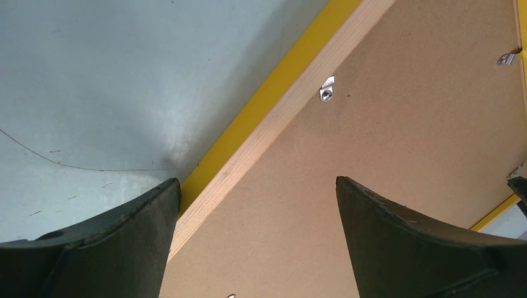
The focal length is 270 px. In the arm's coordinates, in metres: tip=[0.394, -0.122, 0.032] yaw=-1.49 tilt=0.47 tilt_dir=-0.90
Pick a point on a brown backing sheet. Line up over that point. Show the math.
Brown backing sheet: at (416, 130)
Where the gripper would land: (250, 162)
Error right in the image ~ 0.144 m
Error up in the image ~ -0.014 m, after correcting for the viewing angle (in raw pixels, the point is above the landing spot)
Image right, in the arm's axes = (cos(yaw), sin(yaw)) = (cos(-1.49), sin(-1.49)) = (0.081, -0.997)
Image up, in the arm's axes = (-sin(yaw), cos(yaw)) = (0.997, 0.081)
Move = error right * image right + error up * image up = 0.144 * (0.081, -0.997) + (-0.014) * (0.997, 0.081) = (-0.002, -0.145) m
Target = tip + move = (0.394, -0.122) + (-0.002, -0.145) = (0.392, -0.267) m
Distance to move = sqrt((-0.002)**2 + (-0.145)**2) = 0.145 m
Lined up before the move (within 0.02 m)? 0.145 >= 0.02, so no
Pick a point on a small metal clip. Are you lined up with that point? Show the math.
Small metal clip: at (324, 94)
Where the gripper would land: (250, 162)
Error right in the image ~ 0.049 m
Error up in the image ~ 0.036 m
Image right, in the arm's axes = (cos(yaw), sin(yaw)) = (cos(-1.49), sin(-1.49)) = (0.081, -0.997)
Image up, in the arm's axes = (-sin(yaw), cos(yaw)) = (0.997, 0.081)
Move = error right * image right + error up * image up = 0.049 * (0.081, -0.997) + 0.036 * (0.997, 0.081) = (0.040, -0.046) m
Target = tip + move = (0.394, -0.122) + (0.040, -0.046) = (0.434, -0.168) m
Distance to move = sqrt(0.040**2 + (-0.046)**2) = 0.061 m
Lined up (within 0.02 m)? 0.061 >= 0.02, so no
